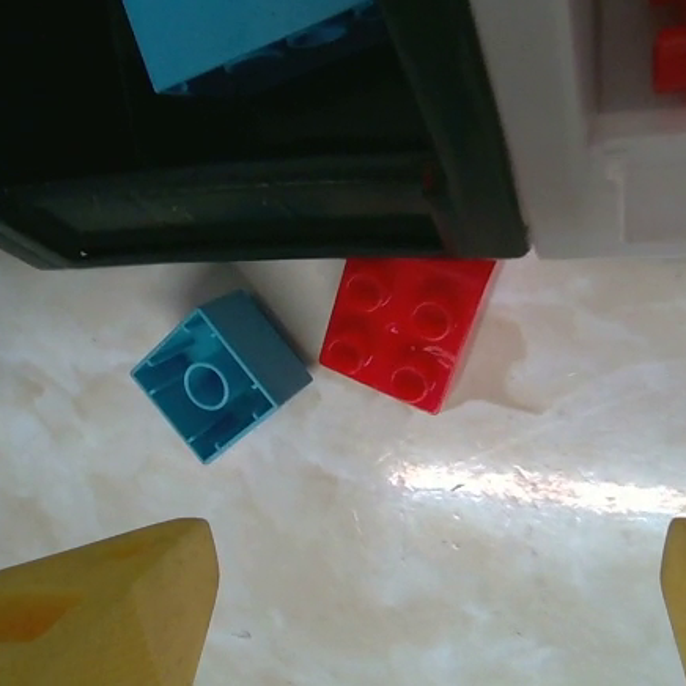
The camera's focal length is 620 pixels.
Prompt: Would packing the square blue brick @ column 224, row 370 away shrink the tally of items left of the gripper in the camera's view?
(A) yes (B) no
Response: (A) yes

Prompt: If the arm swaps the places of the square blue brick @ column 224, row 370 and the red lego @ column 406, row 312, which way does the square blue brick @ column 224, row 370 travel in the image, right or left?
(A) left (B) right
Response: (B) right

